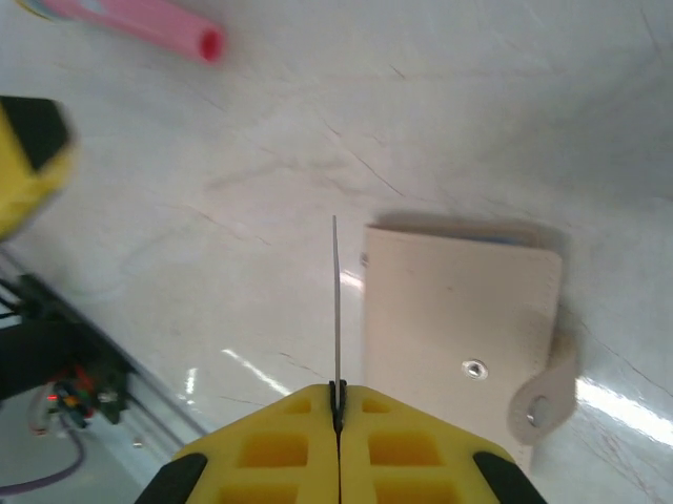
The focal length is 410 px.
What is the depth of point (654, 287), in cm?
14.0
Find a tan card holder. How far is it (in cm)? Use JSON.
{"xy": [461, 345], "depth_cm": 16.8}
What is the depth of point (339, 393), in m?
0.083
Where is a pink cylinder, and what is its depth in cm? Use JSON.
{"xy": [155, 21], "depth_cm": 22.4}
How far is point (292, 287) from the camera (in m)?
0.234
